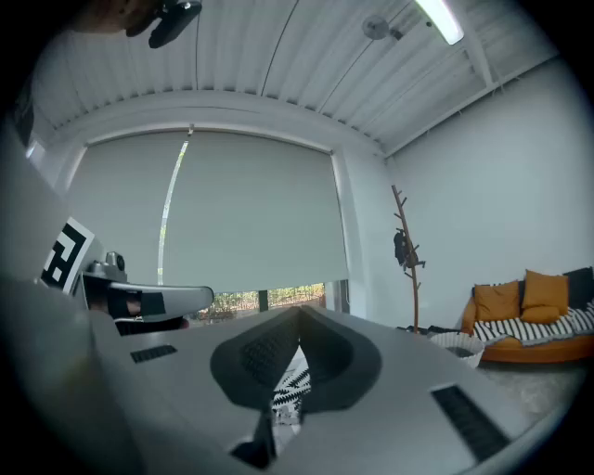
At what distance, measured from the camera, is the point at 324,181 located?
1.58 meters

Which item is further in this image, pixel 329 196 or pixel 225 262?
pixel 329 196

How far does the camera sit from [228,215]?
3.574 ft

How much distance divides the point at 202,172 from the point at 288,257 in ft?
3.63

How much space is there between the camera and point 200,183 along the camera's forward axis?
40.54 inches

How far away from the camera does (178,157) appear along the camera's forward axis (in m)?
0.97

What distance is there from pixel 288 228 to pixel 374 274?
100.4 centimetres

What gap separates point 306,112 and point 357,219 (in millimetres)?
1396

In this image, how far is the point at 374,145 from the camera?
5.914ft

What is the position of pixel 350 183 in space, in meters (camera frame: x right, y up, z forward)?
(0.556, 0.622, 1.465)

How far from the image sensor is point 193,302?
10.3 cm

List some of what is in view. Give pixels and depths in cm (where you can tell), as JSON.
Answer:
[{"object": "basket", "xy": [470, 342]}, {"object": "zigzag garment", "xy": [289, 386]}, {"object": "coat stand", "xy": [408, 260], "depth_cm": 94.8}]

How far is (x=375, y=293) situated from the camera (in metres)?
1.31

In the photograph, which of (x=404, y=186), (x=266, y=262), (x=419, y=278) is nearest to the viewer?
(x=266, y=262)

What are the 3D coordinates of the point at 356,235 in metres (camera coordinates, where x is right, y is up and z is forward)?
(0.579, 0.037, 1.391)

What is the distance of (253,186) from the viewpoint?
122.3 centimetres

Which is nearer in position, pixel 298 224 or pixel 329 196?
pixel 298 224

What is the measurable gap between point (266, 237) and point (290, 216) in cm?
30.7
